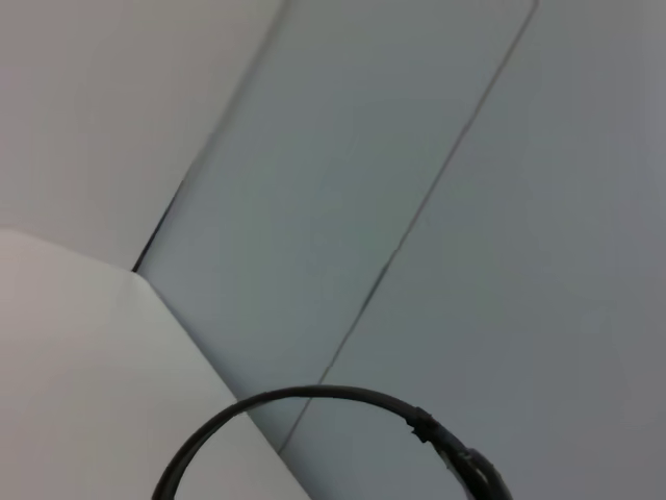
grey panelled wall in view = true
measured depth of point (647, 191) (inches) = 16.9
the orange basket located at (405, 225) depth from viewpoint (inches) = not in the image
